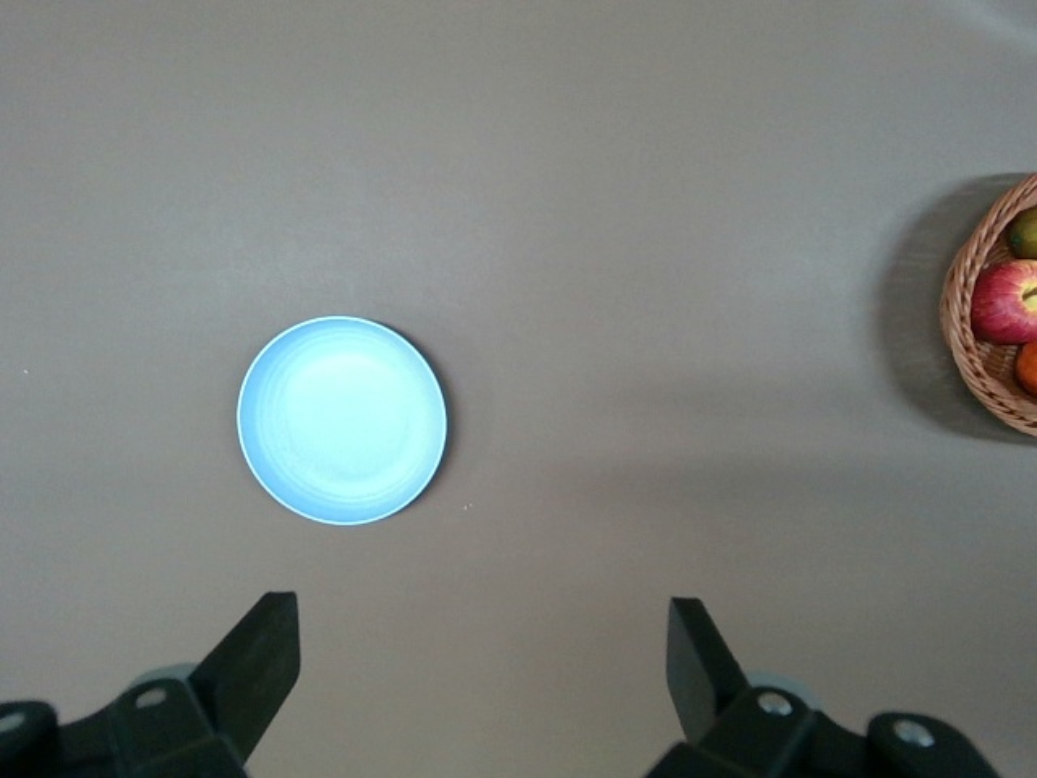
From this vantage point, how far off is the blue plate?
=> I'd estimate 60.3 cm.
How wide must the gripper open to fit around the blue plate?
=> Approximately 19.6 cm.
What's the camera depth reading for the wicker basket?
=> About 58.0 cm from the camera.
